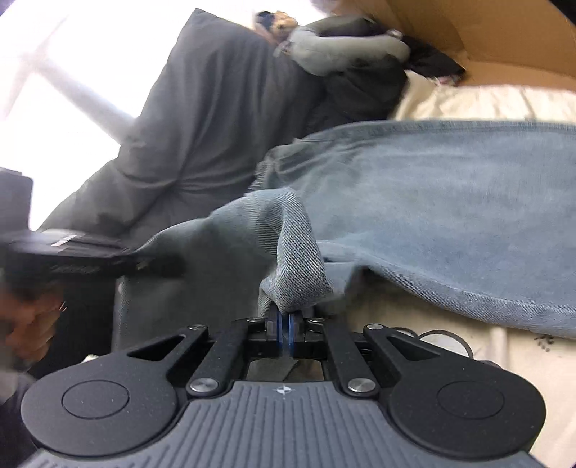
d(point (297, 332), point (137, 161)) (inches) = 25.3
d(point (441, 60), point (177, 135)) (inches) = 23.5
d(point (358, 24), point (109, 70)) (inches) = 26.4
point (109, 70) to point (297, 332) depth separation (inches) = 16.4
depth order point (358, 24) vs point (137, 161) - farther = point (137, 161)
point (177, 135)-point (441, 60) closer to camera = point (441, 60)
